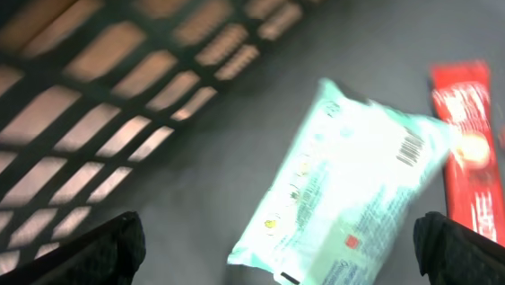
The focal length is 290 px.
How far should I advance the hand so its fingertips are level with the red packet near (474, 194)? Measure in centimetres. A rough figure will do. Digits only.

6

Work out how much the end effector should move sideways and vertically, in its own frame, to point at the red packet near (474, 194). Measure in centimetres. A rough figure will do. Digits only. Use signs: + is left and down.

[-11, 3]

